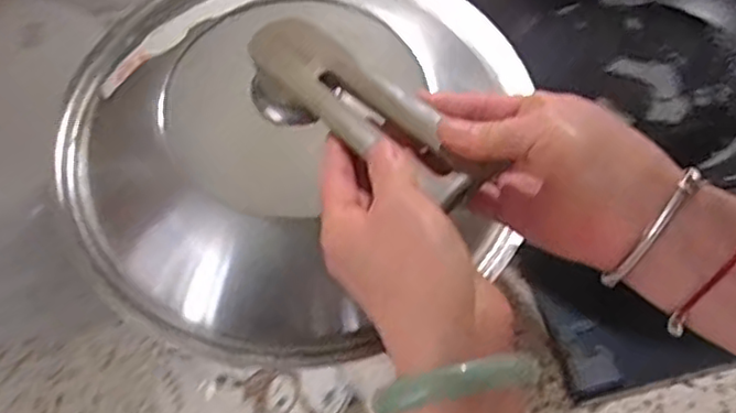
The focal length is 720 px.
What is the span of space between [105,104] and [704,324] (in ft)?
1.275

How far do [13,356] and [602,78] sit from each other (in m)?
0.630

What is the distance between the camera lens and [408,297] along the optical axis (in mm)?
274

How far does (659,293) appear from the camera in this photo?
1.014ft

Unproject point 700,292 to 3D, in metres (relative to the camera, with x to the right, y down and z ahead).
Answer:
(0.143, 0.037, 0.301)

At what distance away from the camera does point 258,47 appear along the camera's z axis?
0.427 metres

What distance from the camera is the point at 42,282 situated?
2.143 feet

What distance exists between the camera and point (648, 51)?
2.351ft

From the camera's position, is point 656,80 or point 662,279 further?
point 656,80

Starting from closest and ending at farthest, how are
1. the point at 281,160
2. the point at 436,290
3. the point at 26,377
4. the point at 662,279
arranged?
the point at 436,290 < the point at 662,279 < the point at 281,160 < the point at 26,377

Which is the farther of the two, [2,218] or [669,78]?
[669,78]

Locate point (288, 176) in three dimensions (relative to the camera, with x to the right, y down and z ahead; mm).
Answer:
(-55, -21, 500)

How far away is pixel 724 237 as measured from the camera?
29.1 centimetres

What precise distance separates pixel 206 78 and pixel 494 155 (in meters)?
0.233

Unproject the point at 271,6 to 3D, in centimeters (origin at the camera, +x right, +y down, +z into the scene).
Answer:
(-6.3, -13.3, 47.9)

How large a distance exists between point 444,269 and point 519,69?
0.273 meters

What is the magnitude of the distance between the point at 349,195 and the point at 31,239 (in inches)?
15.92

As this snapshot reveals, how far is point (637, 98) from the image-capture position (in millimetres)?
691

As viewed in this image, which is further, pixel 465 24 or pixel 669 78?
pixel 669 78

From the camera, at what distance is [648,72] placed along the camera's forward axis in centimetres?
70.6

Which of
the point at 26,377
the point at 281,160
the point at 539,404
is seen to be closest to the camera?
the point at 281,160

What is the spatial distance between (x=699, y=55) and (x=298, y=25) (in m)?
0.467

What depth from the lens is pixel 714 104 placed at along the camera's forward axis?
0.664 metres
